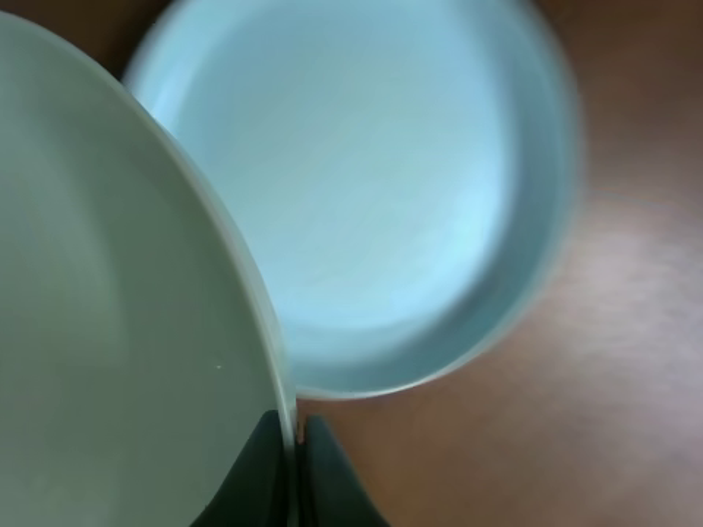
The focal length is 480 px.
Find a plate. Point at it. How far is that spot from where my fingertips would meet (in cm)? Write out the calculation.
Where the fingertips would meet: at (290, 436), depth ≈ 9.5 cm
Plate: at (369, 116), depth ≈ 21.4 cm
Forward = object depth - fingertip depth = 21.4 - 9.5 = 11.9 cm
Right of the fingertips ≈ 3.5 cm
Down from the fingertips ≈ -10.0 cm
Total distance = √(forward² + right² + down²) = √(11.9² + 3.5² + (-10.0)²) = 15.9 cm
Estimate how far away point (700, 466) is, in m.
0.240
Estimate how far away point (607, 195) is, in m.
0.222
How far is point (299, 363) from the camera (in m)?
0.215
